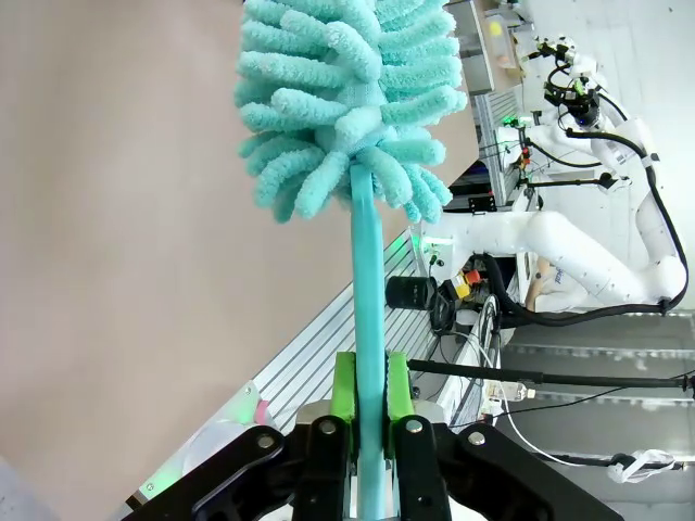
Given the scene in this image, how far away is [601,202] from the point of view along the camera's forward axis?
126.33 inches

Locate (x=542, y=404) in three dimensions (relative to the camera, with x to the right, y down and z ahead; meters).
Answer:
(1.602, 1.136, 2.840)

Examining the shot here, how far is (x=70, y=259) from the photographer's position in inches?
9.64

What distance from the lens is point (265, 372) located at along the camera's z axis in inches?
23.80

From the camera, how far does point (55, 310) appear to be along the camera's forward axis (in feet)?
0.769

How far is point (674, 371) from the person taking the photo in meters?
2.530

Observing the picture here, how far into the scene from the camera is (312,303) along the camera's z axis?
0.483m

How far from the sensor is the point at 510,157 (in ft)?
6.412

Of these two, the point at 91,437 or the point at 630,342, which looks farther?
the point at 630,342

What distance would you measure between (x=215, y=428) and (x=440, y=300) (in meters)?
0.805

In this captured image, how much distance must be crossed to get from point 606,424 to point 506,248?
8.254 feet

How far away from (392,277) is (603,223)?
338.0cm

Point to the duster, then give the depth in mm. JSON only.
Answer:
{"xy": [348, 98], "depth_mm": 113}

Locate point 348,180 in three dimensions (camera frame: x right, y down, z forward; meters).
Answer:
(0.000, -0.028, 0.125)

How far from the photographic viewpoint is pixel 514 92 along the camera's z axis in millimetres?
2428

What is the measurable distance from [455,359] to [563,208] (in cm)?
309.8

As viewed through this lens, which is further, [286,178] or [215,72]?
[215,72]

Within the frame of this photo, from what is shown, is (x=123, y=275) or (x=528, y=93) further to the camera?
(x=528, y=93)
